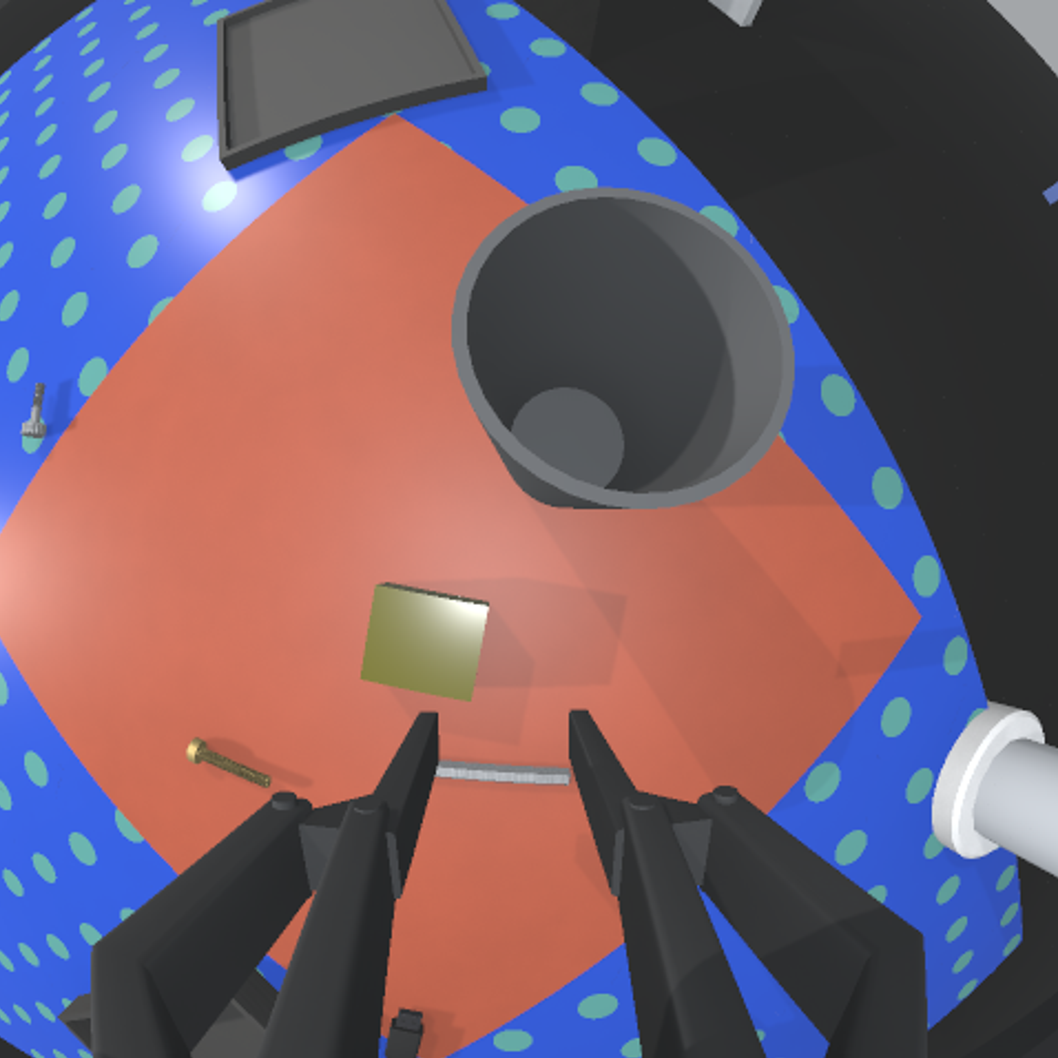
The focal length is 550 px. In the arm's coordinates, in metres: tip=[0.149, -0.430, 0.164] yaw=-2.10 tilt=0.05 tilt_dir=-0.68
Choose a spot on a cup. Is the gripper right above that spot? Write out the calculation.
Cup: pixel (620, 350)
Going straight down, the gripper lands at: (501, 682)
Gap right in the image ≈ 0.040 m
Gap up in the image ≈ 0.116 m
Image right, in the arm's axes = (cos(yaw), sin(yaw)) = (cos(-2.10), sin(-2.10)) = (-0.505, -0.863)
Image up, in the arm's axes = (-sin(yaw), cos(yaw)) = (0.863, -0.505)
Move = gap right * image right + gap up * image up = 0.040 * (-0.505, -0.863) + 0.116 * (0.863, -0.505) = (0.080, -0.093) m
Target = tip + move = (0.149, -0.430) + (0.080, -0.093) = (0.229, -0.523) m
Distance to move = sqrt(0.080^2 + (-0.093)^2) = 0.123 m
Lined up (within 0.02 m)? 0.123 >= 0.02, so no
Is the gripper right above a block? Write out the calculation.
Block: pixel (423, 640)
Going straight down, the gripper lands at: (501, 682)
Gap right in the image ≈ -0.028 m
Gap up in the image ≈ 0.020 m
Image right, in the arm's axes = (cos(yaw), sin(yaw)) = (cos(-2.10), sin(-2.10)) = (-0.505, -0.863)
Image up, in the arm's axes = (-sin(yaw), cos(yaw)) = (0.863, -0.505)
Move = gap right * image right + gap up * image up = -0.028 * (-0.505, -0.863) + 0.020 * (0.863, -0.505) = (0.031, 0.014) m
Target = tip + move = (0.149, -0.430) + (0.031, 0.014) = (0.180, -0.416) m
Distance to move = sqrt(0.031^2 + 0.014^2) = 0.034 m
Lined up (within 0.02 m)? 0.034 >= 0.02, so no
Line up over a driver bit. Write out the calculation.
Driver bit: pixel (503, 773)
Going straight down, the gripper lands at: (501, 682)
Gap right in the image ≈ 0.001 m
Gap up in the image ≈ -0.037 m
Image right, in the arm's axes = (cos(yaw), sin(yaw)) = (cos(-2.10), sin(-2.10)) = (-0.505, -0.863)
Image up, in the arm's axes = (-sin(yaw), cos(yaw)) = (0.863, -0.505)
Move = gap right * image right + gap up * image up = 0.001 * (-0.505, -0.863) + (-0.037) * (0.863, -0.505) = (-0.032, 0.018) m
Target = tip + move = (0.149, -0.430) + (-0.032, 0.018) = (0.117, -0.412) m
Distance to move = sqrt((-0.032)^2 + 0.018^2) = 0.037 m
Lined up already (within 0.02 m)? 0.037 >= 0.02, so no
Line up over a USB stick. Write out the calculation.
USB stick: pixel (403, 1036)
Going straight down, the gripper lands at: (501, 682)
Gap right in the image ≈ -0.053 m
Gap up in the image ≈ -0.195 m
Image right, in the arm's axes = (cos(yaw), sin(yaw)) = (cos(-2.10), sin(-2.10)) = (-0.505, -0.863)
Image up, in the arm's axes = (-sin(yaw), cos(yaw)) = (0.863, -0.505)
Move = gap right * image right + gap up * image up = -0.053 * (-0.505, -0.863) + (-0.195) * (0.863, -0.505) = (-0.142, 0.144) m
Target = tip + move = (0.149, -0.430) + (-0.142, 0.144) = (0.007, -0.286) m
Distance to move = sqrt((-0.142)^2 + 0.144^2) = 0.202 m
Lined up already (within 0.02 m)? 0.202 >= 0.02, so no
